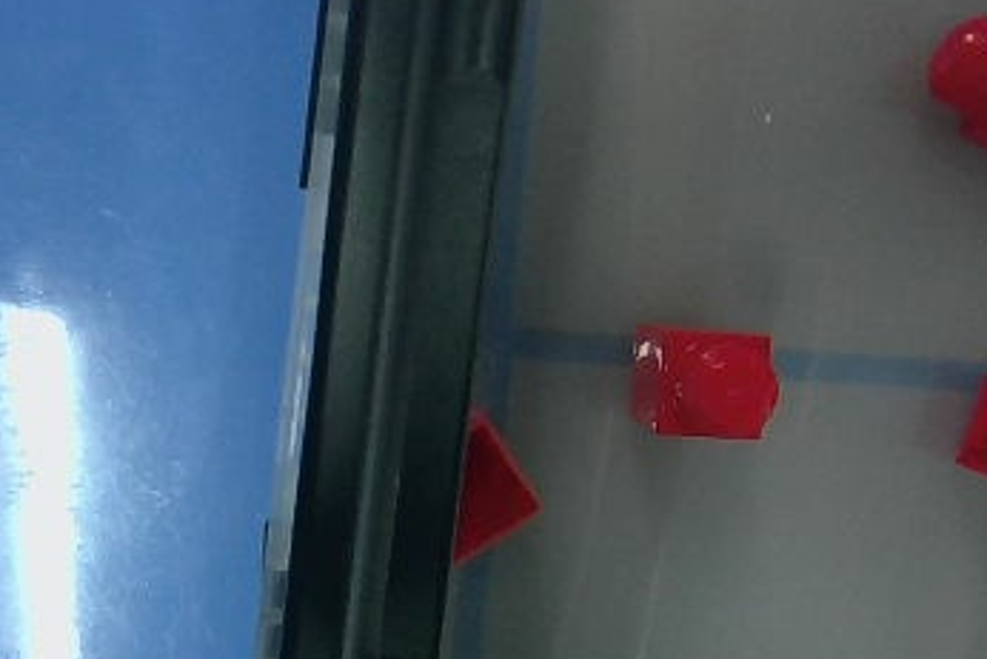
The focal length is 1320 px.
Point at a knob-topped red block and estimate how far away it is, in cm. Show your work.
Location: (703, 380)
Edges: (703, 436), (708, 331)
Apparent size = sqrt((708 - 703)^2 + (436 - 331)^2) = 105 px
Physical size: about 3.2 cm
Distance = focal length * physical size / apparent size = 1320 * 3.2 / 105 = 40.2 cm
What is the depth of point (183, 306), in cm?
42.6
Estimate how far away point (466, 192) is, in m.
0.253
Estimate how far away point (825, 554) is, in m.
0.437
